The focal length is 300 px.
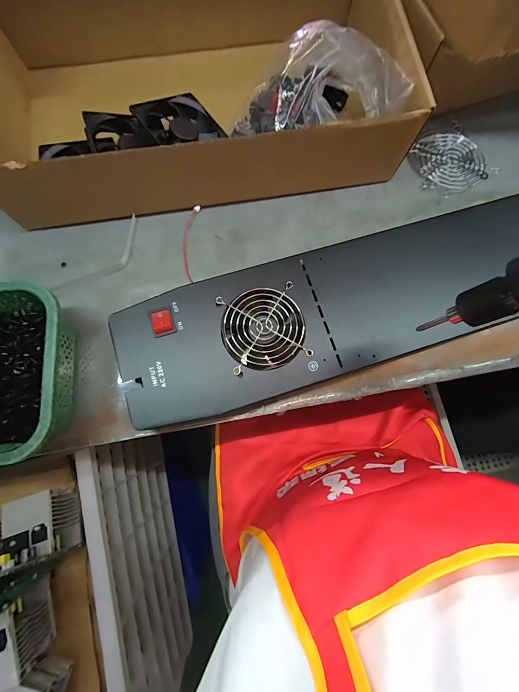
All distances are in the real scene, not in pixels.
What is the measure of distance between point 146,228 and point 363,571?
0.416 metres

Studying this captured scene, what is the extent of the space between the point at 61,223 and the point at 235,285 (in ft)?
0.799

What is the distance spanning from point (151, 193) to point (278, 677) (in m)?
0.448

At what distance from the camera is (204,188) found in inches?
14.75

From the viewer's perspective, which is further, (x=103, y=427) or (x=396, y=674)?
(x=103, y=427)

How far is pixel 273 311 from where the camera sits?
34.2 centimetres

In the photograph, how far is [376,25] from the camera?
1.253ft

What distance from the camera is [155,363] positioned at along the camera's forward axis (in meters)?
0.327

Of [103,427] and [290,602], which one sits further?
[103,427]

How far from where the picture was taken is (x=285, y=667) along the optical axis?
0.181 meters

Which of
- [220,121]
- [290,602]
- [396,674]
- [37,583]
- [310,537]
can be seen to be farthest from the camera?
[220,121]

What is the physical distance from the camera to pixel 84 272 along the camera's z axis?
1.231ft

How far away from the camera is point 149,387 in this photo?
0.321 meters

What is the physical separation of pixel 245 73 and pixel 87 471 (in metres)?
0.792

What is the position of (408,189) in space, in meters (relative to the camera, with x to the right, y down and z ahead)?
(0.205, -0.215, 0.418)

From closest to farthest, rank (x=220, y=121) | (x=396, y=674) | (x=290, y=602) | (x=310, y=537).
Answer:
(x=396, y=674) → (x=290, y=602) → (x=310, y=537) → (x=220, y=121)

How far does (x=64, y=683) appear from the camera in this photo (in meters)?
0.362

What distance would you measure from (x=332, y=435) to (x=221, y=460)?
178 millimetres

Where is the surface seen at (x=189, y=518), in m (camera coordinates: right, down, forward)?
(-0.176, 0.430, 0.761)

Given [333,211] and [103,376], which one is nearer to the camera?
[103,376]

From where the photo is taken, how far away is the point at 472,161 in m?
0.419

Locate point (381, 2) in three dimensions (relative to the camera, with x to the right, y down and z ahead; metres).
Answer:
(0.147, -0.412, 0.365)

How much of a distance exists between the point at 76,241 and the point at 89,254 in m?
0.025
